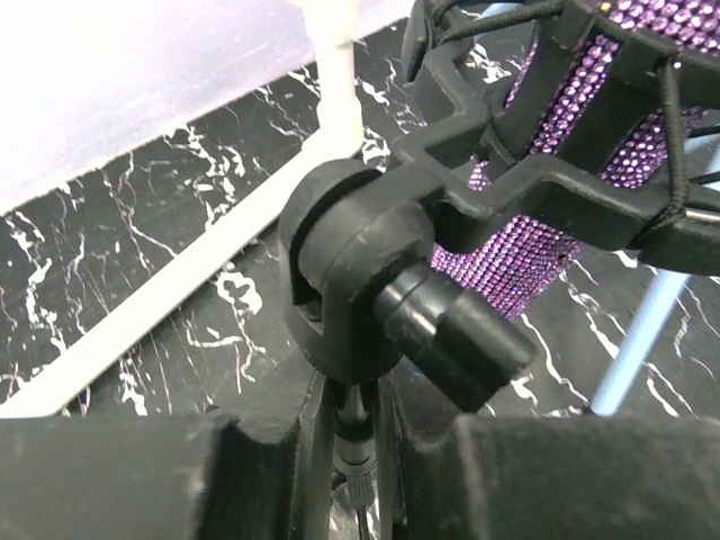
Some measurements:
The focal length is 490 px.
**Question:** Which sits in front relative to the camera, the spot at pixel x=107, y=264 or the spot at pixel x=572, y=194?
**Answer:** the spot at pixel x=572, y=194

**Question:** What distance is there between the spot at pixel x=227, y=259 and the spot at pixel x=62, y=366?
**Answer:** 12.8 centimetres

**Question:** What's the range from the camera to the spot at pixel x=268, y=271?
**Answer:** 36.4 centimetres

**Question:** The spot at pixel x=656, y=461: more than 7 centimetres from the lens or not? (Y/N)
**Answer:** N

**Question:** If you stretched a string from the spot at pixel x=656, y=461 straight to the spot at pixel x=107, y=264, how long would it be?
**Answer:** 40.7 centimetres

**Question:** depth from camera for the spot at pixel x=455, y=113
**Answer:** 9.7 centimetres

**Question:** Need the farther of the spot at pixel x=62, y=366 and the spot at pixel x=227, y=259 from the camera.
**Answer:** the spot at pixel x=227, y=259

